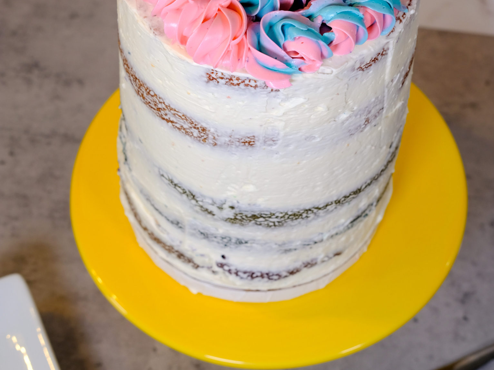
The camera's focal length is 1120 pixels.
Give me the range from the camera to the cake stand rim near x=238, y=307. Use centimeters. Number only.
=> 68.4
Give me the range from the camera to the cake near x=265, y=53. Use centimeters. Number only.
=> 55.9
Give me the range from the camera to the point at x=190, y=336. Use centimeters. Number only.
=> 66.6
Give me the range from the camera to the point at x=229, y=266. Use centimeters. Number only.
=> 66.5
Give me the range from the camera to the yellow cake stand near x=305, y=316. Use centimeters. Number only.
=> 68.1
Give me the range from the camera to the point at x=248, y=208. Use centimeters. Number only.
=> 62.2
